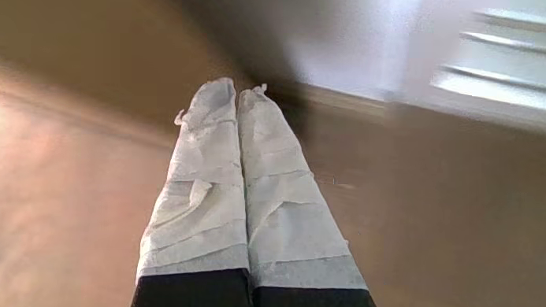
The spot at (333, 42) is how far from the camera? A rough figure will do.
18in.
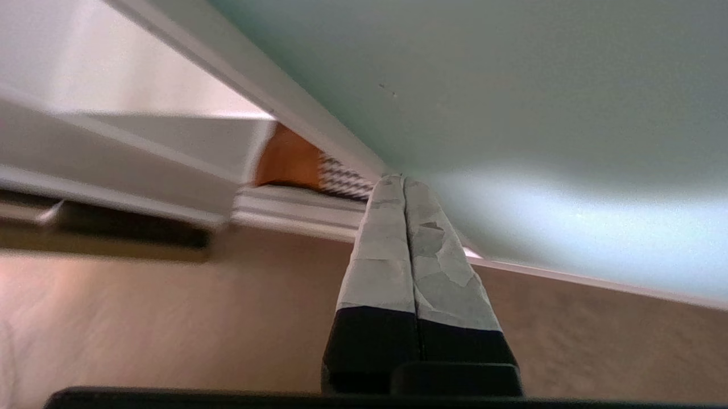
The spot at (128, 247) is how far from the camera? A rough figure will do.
33in.
